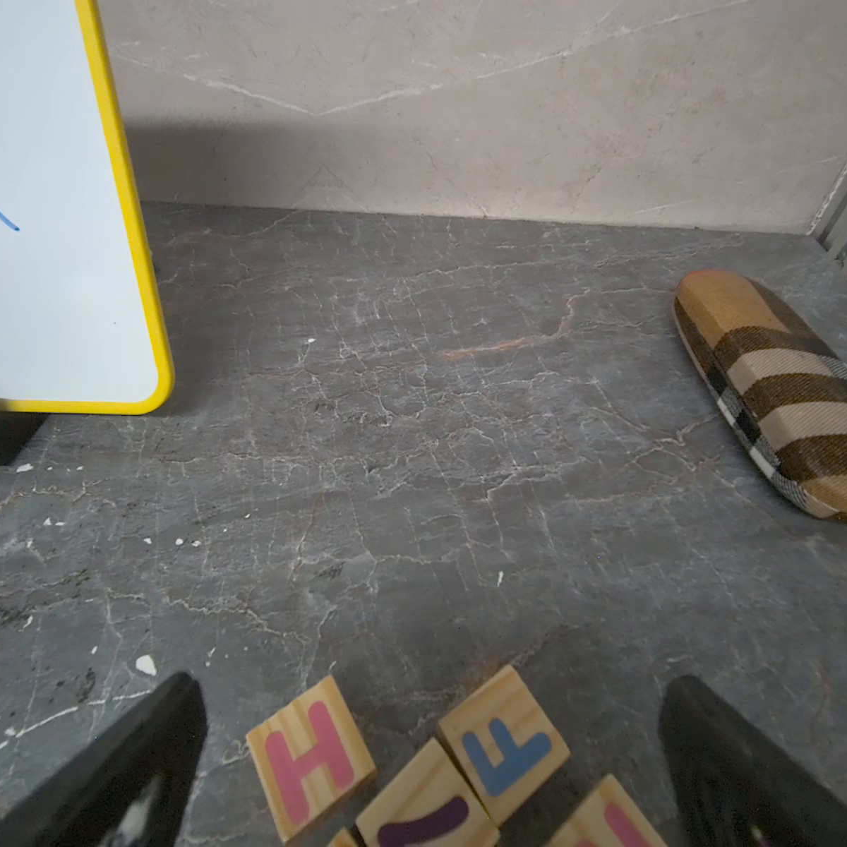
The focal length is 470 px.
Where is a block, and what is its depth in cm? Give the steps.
Position in the image: (308, 748)
Opposite edges: (275, 714), (338, 801)
Apparent size = √((338 − 275)² + (801 − 714)²) = 107 px
Actual size ≈ 3.0 cm
Depth = focal length × actual size / apparent size = 470 × 3.0 / 107 = 13.2 cm
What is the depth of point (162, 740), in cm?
8.1
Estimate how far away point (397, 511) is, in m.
0.214
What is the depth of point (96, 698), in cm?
16.5
